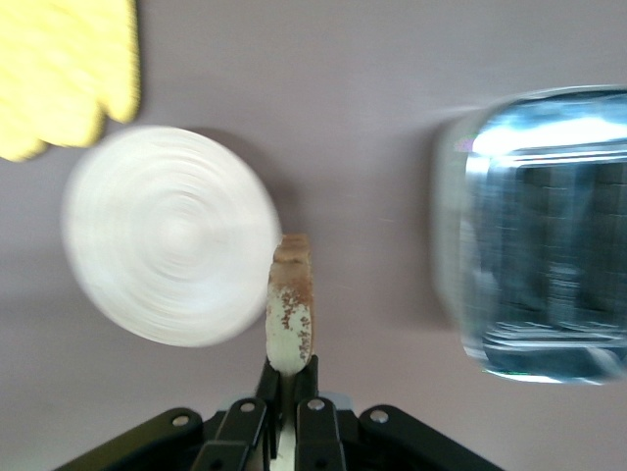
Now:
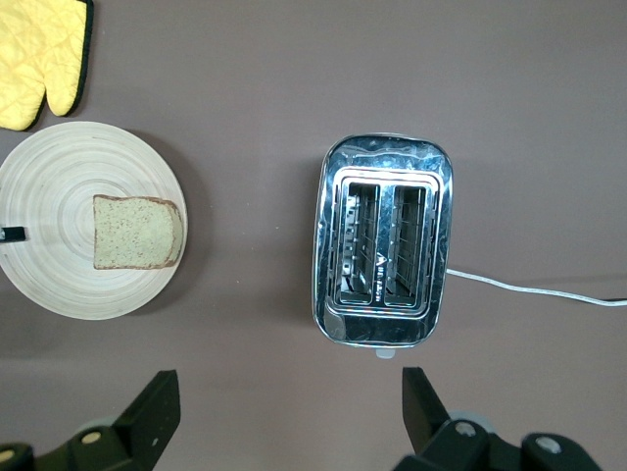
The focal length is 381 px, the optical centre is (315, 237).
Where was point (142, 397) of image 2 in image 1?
on the gripper
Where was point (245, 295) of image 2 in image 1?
[357, 303]
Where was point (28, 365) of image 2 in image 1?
[140, 389]
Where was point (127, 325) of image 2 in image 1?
[230, 344]
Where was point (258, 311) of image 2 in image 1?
[373, 320]
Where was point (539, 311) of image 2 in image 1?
out of view
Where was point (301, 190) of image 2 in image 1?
[413, 171]
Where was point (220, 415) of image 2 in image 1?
hidden
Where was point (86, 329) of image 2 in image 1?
[188, 351]
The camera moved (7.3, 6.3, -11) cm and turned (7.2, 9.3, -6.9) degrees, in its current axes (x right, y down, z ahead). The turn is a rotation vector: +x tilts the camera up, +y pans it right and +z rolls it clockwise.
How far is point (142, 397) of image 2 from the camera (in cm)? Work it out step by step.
Same point in image 1: it moves with the camera, so can't triangulate
Estimated depth: about 12.6 cm
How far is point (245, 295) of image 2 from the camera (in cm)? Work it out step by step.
Same point in image 1: (357, 303)
Lens distortion: small
Without the rotation = (357, 303) rotated by (-7.2, -9.3, 6.9) degrees = (284, 354)
Parallax in y = 354 - 295 = 59 px
Pixels from centre = 354 - 237 = 117 px
Depth = (focal length * move down - pixels from centre * move ahead) / parallax = (381 * 6.3 - 117 * (-11)) / 59 = (2400.3 - (-1287)) / 59 = 3687.3 / 59 = 62.5 cm
